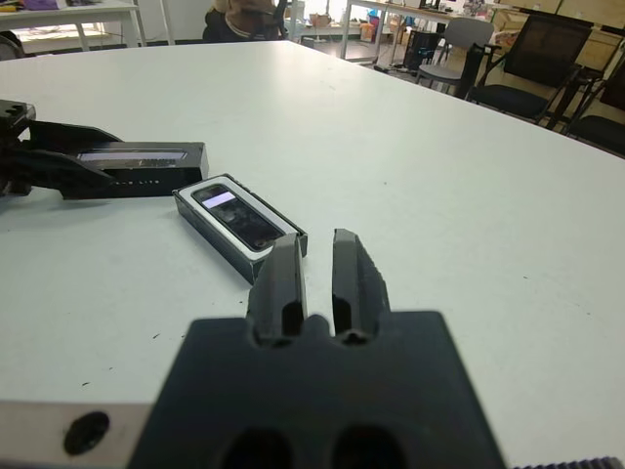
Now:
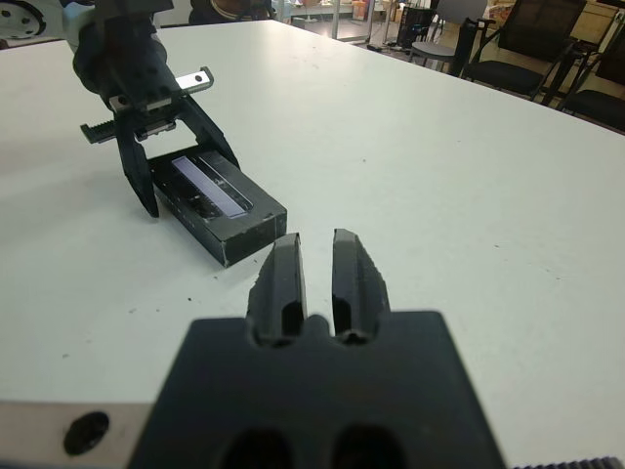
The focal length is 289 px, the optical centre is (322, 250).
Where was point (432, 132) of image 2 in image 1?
[450, 159]
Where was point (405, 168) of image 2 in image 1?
[426, 196]
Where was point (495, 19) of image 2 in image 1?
[501, 44]
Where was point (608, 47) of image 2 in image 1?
[613, 74]
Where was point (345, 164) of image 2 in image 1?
[363, 190]
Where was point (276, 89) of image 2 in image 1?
[291, 109]
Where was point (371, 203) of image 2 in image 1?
[393, 234]
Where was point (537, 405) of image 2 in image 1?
out of view
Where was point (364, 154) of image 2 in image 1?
[383, 180]
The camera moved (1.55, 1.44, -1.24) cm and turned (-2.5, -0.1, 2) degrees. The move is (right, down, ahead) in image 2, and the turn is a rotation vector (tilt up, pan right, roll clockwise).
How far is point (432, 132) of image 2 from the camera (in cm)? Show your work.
In image 1: (450, 159)
Lens distortion: small
Corrected for the turn = (450, 159) rotated by (2.5, 0.1, -2) degrees = (449, 140)
Disparity in x = 449 - 432 = 17 px
Pixels from centre = 449 - 322 = 127 px
Depth = (focal length * move right - pixels from centre * move ahead) / disparity = (289 * 1.55 - 127 * (-1.24)) / 17 = (447.95 - (-157.48)) / 17 = 605.43 / 17 = 35.6 cm
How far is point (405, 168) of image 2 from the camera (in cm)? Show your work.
In image 1: (426, 196)
Lens distortion: small
Corrected for the turn = (426, 196) rotated by (2.5, 0.1, -2) degrees = (425, 179)
Disparity in x = 425 - 405 = 20 px
Pixels from centre = 425 - 322 = 103 px
Depth = (focal length * move right - pixels from centre * move ahead) / disparity = (289 * 1.55 - 103 * (-1.24)) / 20 = (447.95 - (-127.72)) / 20 = 575.67 / 20 = 28.8 cm
